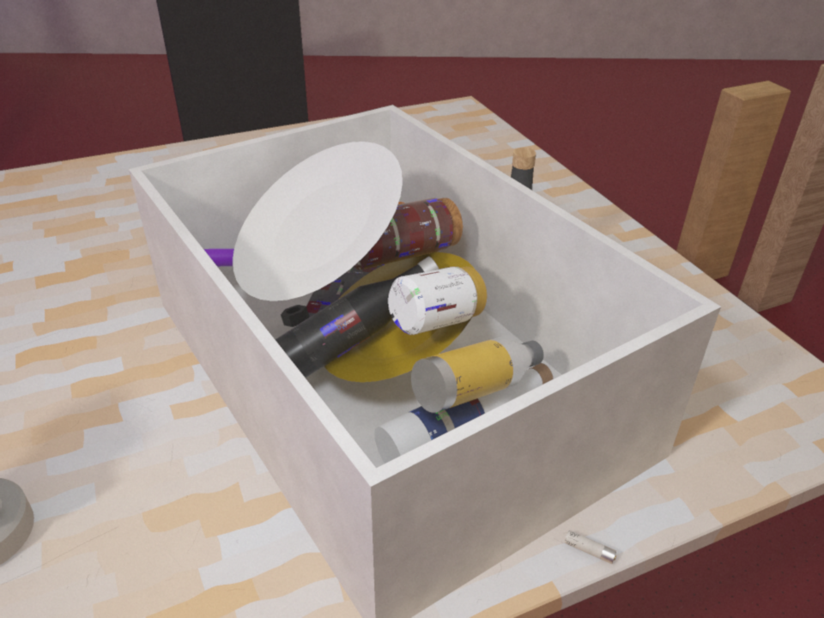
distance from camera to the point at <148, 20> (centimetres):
370.6
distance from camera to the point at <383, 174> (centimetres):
88.6
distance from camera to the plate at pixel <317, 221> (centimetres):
91.5
